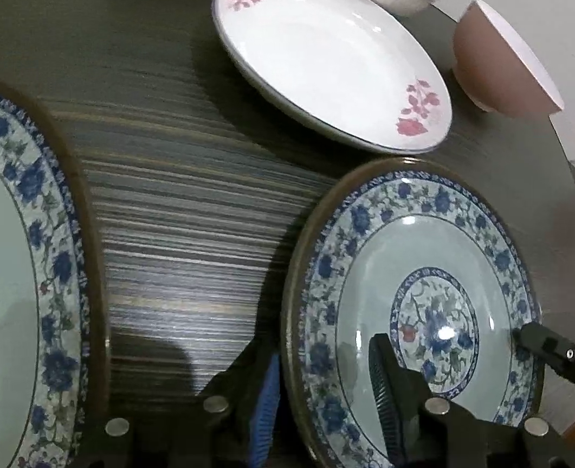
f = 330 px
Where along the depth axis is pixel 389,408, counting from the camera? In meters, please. 0.080
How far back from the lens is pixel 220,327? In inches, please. 4.6
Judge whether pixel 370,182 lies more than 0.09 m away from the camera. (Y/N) Y
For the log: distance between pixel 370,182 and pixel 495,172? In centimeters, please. 18.3
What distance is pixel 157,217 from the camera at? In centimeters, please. 12.3
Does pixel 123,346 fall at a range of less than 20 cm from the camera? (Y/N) Y
